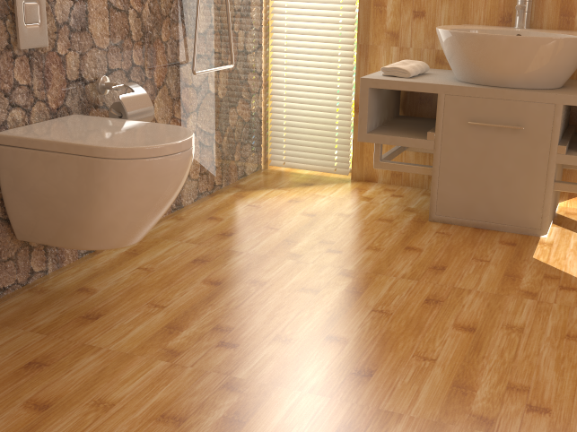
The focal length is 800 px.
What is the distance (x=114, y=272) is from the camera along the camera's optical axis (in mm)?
2684

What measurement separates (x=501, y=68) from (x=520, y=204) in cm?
54

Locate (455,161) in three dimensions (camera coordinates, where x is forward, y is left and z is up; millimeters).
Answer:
(3172, -673, 219)

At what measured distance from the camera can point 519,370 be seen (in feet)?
6.75

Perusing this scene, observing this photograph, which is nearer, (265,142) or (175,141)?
(175,141)

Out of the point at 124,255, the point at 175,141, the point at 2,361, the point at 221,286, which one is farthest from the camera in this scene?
the point at 124,255

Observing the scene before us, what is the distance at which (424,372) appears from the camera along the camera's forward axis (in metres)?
2.04

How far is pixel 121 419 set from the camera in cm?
183

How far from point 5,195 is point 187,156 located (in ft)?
1.78

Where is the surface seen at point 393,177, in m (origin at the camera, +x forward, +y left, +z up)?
(3.82, -0.51, 0.19)

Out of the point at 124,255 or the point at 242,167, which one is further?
the point at 242,167

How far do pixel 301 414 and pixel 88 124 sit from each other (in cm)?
116

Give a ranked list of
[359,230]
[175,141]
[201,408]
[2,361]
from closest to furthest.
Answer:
[201,408], [2,361], [175,141], [359,230]

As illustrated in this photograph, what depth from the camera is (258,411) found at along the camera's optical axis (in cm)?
186

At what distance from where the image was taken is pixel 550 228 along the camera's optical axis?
3214 millimetres

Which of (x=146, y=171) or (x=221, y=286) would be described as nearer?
(x=146, y=171)

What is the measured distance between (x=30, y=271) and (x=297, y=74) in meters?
1.82

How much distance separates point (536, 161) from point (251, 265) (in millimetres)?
1187

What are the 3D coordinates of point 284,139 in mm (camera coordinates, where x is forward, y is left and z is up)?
(4020, 21, 386)

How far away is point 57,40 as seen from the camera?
2.51 m

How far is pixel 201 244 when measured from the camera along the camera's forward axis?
117 inches

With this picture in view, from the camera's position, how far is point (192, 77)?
3277 millimetres

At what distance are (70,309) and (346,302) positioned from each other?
828mm
